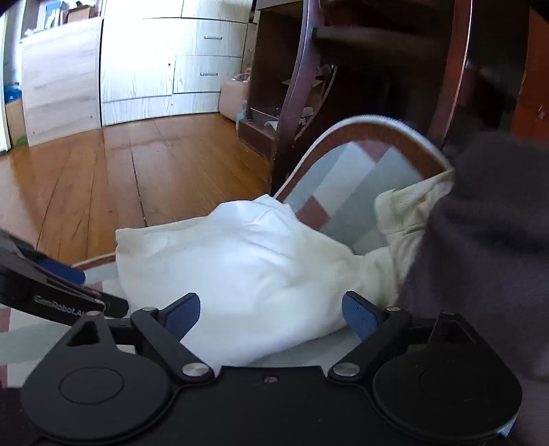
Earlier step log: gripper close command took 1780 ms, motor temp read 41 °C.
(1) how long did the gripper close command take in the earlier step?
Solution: 1780 ms
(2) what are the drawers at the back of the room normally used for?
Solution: Storing clothes or household items
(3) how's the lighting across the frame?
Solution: It's uneven, with the back left bright and the right side in dark shadow.
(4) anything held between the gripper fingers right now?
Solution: No, the fingers are apart with nothing held between them.
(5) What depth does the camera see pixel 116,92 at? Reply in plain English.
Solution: The z-distance from the camera to pixel 116,92 is 90.8 cm.
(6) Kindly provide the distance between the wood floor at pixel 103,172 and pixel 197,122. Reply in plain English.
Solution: The straight-line distance between the wood floor at pixel 103,172 and pixel 197,122 is 42.0 cm.
